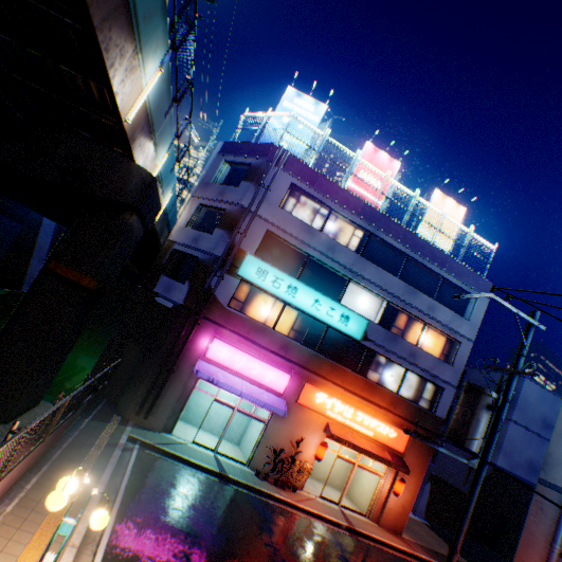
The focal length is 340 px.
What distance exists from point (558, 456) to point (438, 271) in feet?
40.8

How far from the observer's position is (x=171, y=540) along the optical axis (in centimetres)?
902

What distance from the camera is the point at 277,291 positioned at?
701 inches

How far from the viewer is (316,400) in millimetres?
18034

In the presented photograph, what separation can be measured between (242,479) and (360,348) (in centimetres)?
933

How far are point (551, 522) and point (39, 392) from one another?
16.6 metres

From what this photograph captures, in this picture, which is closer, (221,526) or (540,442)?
(221,526)

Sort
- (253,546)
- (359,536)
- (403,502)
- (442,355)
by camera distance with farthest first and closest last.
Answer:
1. (442,355)
2. (403,502)
3. (359,536)
4. (253,546)

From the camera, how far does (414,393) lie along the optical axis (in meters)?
20.3

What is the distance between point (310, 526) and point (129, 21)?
18.1 m

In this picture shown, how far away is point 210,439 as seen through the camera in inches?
716

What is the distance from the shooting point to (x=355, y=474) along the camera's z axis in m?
21.2

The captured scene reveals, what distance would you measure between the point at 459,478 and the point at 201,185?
25.4 m

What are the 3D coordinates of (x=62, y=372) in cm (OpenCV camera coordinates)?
(-2656, 1112, 3997)

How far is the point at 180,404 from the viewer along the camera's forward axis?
53.3ft

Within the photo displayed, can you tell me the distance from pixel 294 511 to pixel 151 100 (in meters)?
17.1

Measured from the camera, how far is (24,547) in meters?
6.31

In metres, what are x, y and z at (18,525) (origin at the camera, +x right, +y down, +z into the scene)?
(-5.48, 5.11, 6.73)

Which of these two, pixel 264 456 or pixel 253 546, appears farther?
pixel 264 456

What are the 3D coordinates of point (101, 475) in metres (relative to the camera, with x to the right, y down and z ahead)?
(-5.45, 5.90, 9.89)

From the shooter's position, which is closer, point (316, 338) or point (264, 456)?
point (264, 456)

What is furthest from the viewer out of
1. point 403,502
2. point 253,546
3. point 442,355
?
point 442,355

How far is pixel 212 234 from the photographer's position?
707 inches
